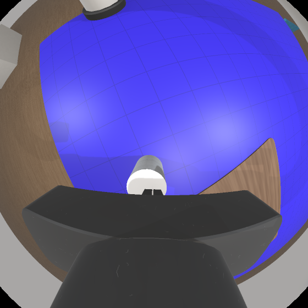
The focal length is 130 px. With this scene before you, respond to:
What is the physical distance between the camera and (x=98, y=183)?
0.19 metres

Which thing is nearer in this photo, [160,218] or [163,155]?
[160,218]

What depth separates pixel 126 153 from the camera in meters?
0.18

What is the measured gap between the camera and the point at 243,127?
170mm

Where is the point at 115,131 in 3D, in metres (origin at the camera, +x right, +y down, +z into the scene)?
(-0.055, -0.032, 0.173)

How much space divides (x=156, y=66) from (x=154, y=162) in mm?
137

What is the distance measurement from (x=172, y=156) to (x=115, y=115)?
102 mm

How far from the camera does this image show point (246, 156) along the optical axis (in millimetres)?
180

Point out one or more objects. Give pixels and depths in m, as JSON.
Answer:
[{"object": "cylinder", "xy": [146, 176], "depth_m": 0.117}]

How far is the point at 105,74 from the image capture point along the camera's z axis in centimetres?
15.5

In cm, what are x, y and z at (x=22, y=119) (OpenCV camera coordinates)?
(-145.9, -38.2, 82.1)

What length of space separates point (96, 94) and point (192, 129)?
15.1cm

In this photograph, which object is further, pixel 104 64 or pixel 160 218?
pixel 104 64

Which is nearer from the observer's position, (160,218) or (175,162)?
(160,218)

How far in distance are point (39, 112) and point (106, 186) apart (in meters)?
1.28

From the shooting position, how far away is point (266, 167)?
0.18m

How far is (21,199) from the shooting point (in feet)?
3.38

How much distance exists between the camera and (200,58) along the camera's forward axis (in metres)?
0.15
